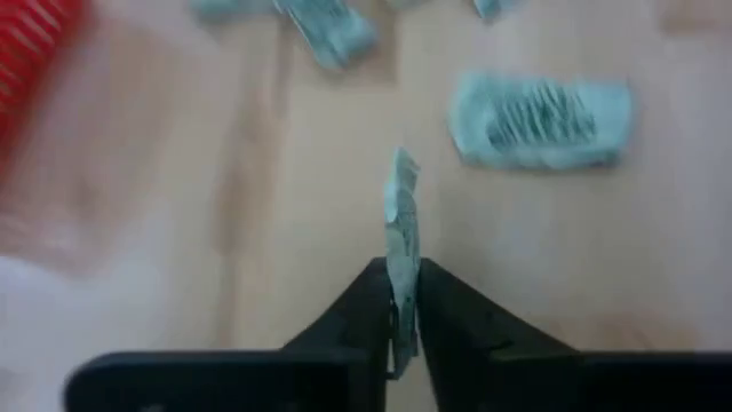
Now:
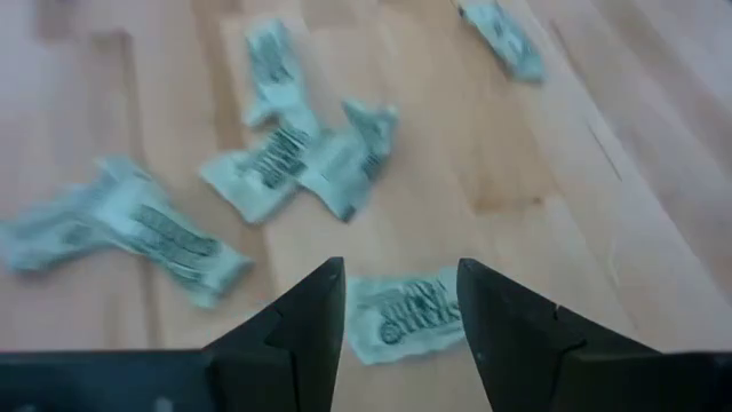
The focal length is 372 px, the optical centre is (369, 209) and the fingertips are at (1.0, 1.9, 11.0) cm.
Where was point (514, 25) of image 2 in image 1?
out of view
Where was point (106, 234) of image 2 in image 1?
out of view
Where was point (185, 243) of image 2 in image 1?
[322, 4]
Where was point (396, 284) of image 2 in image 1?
[522, 83]
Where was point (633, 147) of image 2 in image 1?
out of view
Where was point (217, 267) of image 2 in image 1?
[343, 28]
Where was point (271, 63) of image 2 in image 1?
out of view
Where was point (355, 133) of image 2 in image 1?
out of view
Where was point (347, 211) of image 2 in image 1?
[491, 8]
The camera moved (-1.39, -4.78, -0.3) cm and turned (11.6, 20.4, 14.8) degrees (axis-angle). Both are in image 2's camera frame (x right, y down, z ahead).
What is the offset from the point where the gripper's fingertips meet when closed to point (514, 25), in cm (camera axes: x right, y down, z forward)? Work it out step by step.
In image 1: out of view, so can't triangulate
Depth ≈ 20.0 cm
Right of the camera = (x - centre x) · depth / focal length = (514 - 369) · 20.0 / 372 = 7.8 cm
Down from the camera = (y - centre y) · depth / focal length = (25 - 209) · 20.0 / 372 = -9.9 cm
From the fingertips = (right, down, depth) - fingertips = (7.8, -9.9, 20.0) - (1.0, 1.9, 11.0) = (6.8, -11.8, 9.0) cm
Between the fingers? no
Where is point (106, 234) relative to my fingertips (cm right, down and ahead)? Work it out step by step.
In image 1: out of view, so can't triangulate
Depth ≈ 13.3 cm
Right of the camera = (x - centre x) · depth / focal length = (106 - 369) · 13.3 / 372 = -9.4 cm
Down from the camera = (y - centre y) · depth / focal length = (234 - 209) · 13.3 / 372 = 0.9 cm
From the fingertips = (right, down, depth) - fingertips = (-9.4, 0.9, 13.3) - (1.0, 1.9, 11.0) = (-10.4, -1.0, 2.3) cm
Between the fingers? no
